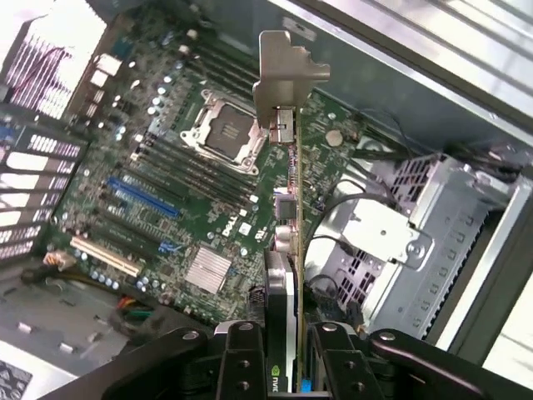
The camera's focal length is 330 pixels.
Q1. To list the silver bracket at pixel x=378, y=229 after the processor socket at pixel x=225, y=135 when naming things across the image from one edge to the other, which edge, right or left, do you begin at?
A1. Left

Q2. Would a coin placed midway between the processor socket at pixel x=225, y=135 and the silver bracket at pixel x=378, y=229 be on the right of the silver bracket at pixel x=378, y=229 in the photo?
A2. No

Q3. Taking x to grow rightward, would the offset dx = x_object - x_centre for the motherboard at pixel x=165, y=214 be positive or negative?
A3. Negative

